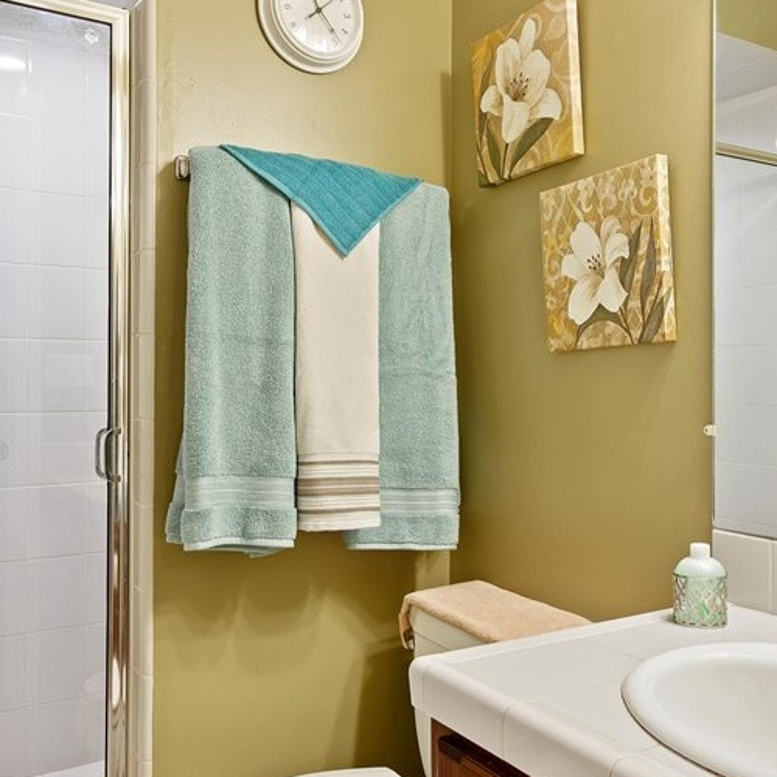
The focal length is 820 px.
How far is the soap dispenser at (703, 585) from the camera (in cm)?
114.2
